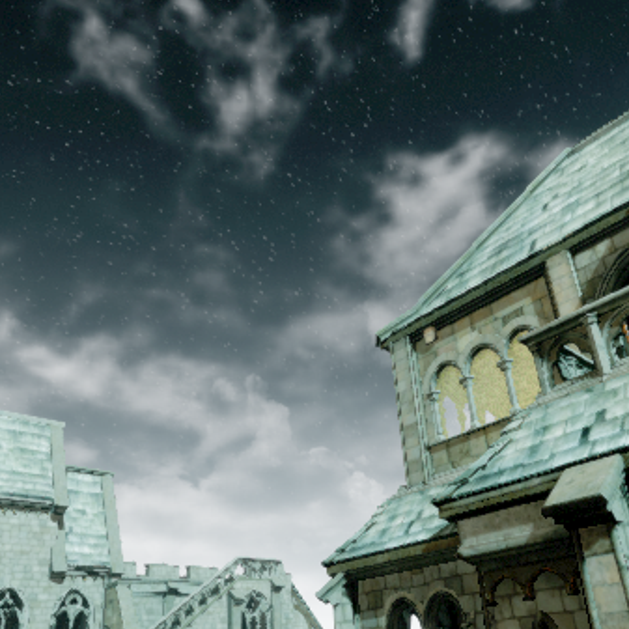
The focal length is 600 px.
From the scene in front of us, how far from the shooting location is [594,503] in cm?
595

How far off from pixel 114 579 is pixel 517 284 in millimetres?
28125

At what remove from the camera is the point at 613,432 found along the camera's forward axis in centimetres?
703

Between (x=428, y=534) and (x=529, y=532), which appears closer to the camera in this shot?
(x=529, y=532)

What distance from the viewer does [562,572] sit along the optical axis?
6976 mm

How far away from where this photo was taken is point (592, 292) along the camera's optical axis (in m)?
11.5

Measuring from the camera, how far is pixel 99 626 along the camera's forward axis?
2999 cm

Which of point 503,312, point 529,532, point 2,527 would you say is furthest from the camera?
point 2,527

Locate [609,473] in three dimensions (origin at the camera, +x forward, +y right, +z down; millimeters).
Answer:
(6271, 3260, 1769)

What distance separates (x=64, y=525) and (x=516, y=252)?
28444 millimetres

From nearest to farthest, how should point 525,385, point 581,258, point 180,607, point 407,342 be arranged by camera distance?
1. point 581,258
2. point 407,342
3. point 525,385
4. point 180,607

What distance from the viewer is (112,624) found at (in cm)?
2926

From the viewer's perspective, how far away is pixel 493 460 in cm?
842

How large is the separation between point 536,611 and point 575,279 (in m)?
6.89

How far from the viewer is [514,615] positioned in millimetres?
7282

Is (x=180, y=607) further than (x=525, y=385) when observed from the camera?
Yes

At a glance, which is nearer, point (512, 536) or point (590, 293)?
point (512, 536)

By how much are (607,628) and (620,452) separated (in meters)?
1.95

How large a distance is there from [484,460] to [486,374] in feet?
29.6

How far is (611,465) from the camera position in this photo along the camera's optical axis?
6.43 meters

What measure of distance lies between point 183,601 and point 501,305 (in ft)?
96.7

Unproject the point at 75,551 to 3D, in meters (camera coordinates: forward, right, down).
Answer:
(30.95, -12.62, 12.71)

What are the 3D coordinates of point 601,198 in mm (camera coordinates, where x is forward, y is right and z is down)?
(13215, 6327, -2451)
